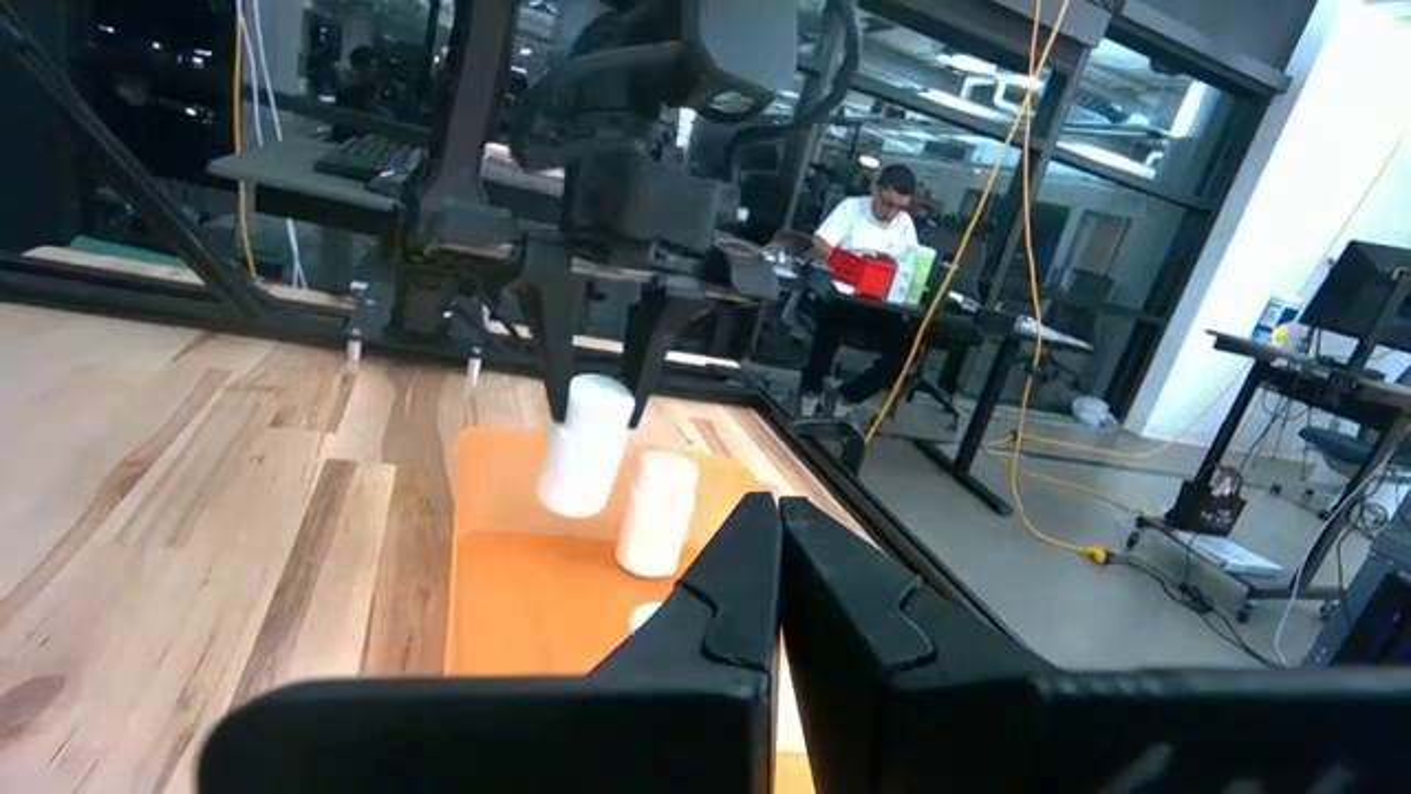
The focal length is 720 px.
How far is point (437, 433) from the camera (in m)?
0.56
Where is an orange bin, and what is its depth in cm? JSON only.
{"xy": [505, 596], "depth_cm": 39.4}
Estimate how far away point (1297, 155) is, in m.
4.02
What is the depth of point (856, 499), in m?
0.64
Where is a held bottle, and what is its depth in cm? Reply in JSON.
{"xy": [583, 444], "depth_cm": 36.5}
